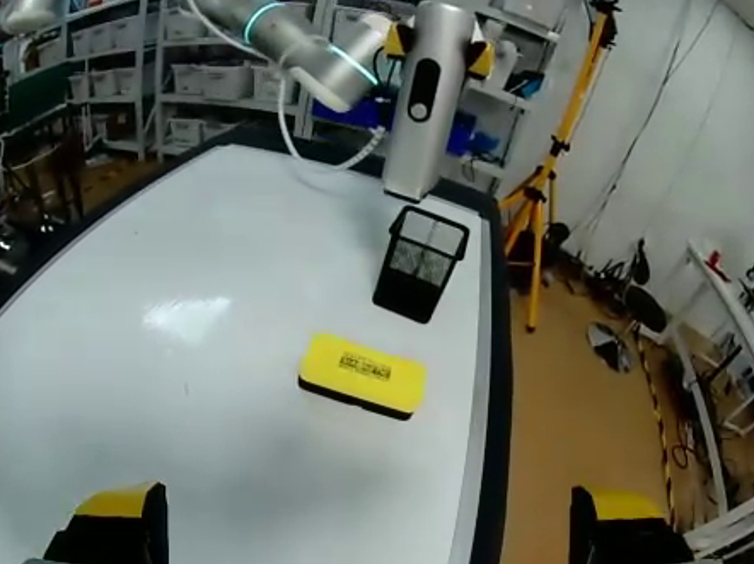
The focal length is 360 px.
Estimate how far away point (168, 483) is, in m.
0.232
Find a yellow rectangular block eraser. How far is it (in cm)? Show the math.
Location: (343, 370)
Edge pixels: (305, 358), (422, 395)
Span in the image = √((422 − 305)² + (395 − 358)²) = 123 px
Actual span ≈ 10.7 cm
Distance from the camera = focal length × actual span ÷ span in the image = 360 × 10.7 ÷ 123 = 31.3 cm
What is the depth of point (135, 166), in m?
2.139
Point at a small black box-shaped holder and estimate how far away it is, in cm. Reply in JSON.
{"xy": [425, 249], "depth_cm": 34.6}
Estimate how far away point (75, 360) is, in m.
0.273
